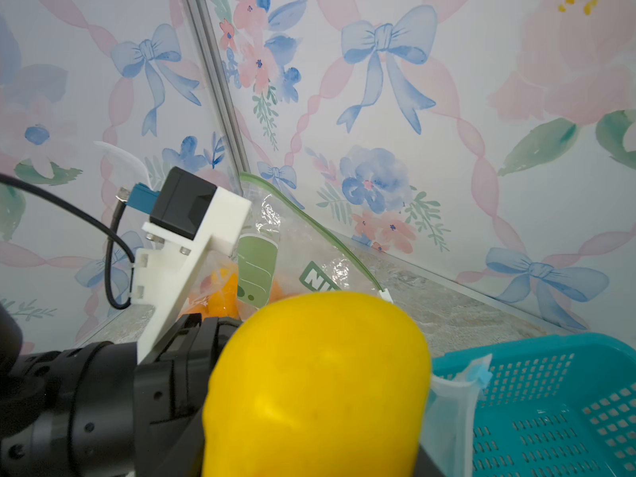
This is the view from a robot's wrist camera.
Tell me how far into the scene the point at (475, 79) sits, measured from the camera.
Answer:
That's 0.369 meters.
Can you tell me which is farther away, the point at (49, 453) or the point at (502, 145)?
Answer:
The point at (502, 145).
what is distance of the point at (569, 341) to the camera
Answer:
Looks like 0.350 meters.
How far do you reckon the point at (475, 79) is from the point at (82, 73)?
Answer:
I get 0.618 meters.
